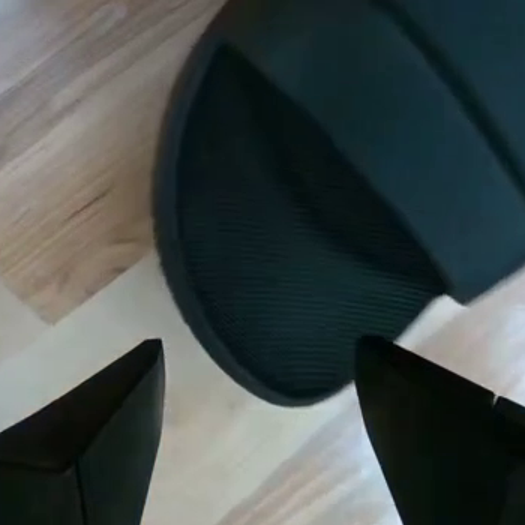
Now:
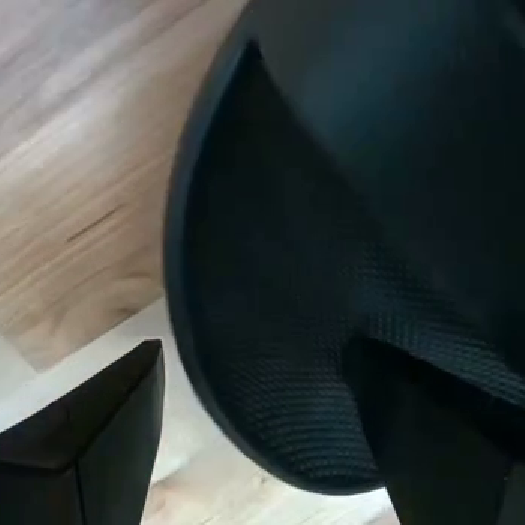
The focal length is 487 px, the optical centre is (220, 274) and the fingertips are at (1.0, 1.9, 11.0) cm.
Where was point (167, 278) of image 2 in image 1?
[154, 232]
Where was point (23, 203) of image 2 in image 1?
[36, 188]
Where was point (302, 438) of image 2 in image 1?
[277, 353]
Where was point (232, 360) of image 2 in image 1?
[220, 296]
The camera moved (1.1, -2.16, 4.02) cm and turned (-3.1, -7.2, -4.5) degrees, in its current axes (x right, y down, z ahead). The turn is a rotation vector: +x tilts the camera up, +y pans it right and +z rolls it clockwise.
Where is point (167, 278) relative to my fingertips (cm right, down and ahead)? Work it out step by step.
In image 1: (154, 232)
Lens distortion: small
Without the rotation = (154, 232) rotated by (3.1, 7.2, 4.5) degrees = (220, 203)
Parallax in y = 203 − 278 = -75 px
Pixels from centre = 203 − 274 = -71 px
Depth = (focal length × move down − pixels from centre × move ahead) / parallax = (487 × (-2.16) − (-71) × 4.02) / (-75) = (-1051.92 − (-285.42)) / (-75) = -766.5 / (-75) = 10.2 cm
Right of the camera = (x − centre x) × depth / focal length = (167 − 220) × 10.2 / 487 = -1.1 cm
Down from the camera = (y − centre y) × depth / focal length = (278 − 274) × 10.2 / 487 = 0.1 cm
Offset = (right, down, depth) − fingertips = (-1.1, 0.1, 10.2) − (1.0, 1.9, 11.0) = (-2.1, -1.8, -0.8) cm
Between the fingers? no
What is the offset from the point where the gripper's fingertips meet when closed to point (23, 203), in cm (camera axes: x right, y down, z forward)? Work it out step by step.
In image 1: (36, 188)
Lens distortion: small
Without the rotation = (36, 188) rotated by (3.1, 7.2, 4.5) degrees = (109, 153)
Parallax in x = 109 − 23 = 86 px
Pixels from centre = 109 − 220 = -111 px
Depth = (focal length × move right − pixels from centre × move ahead) / parallax = (487 × 1.1 − (-111) × 4.02) / 86 = (535.7 − (-446.22)) / 86 = 981.92 / 86 = 11.4 cm
Right of the camera = (x − centre x) × depth / focal length = (23 − 220) × 11.4 / 487 = -4.6 cm
Down from the camera = (y − centre y) × depth / focal length = (203 − 274) × 11.4 / 487 = -1.7 cm
Offset = (right, down, depth) − fingertips = (-4.6, -1.7, 11.4) − (1.0, 1.9, 11.0) = (-5.6, -3.6, 0.4) cm
Between the fingers? no
